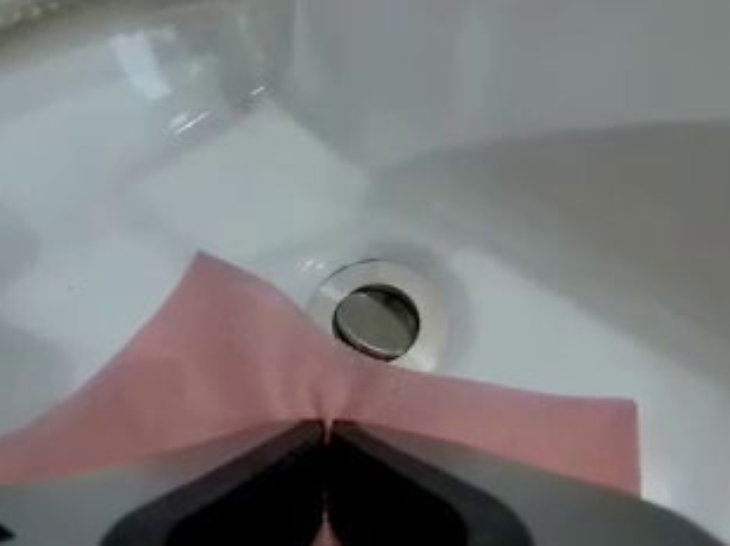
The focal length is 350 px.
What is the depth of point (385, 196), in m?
0.17
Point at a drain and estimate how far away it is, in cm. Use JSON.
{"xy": [375, 316], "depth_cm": 14.7}
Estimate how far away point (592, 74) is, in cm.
9.3
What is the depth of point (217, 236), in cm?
17.8
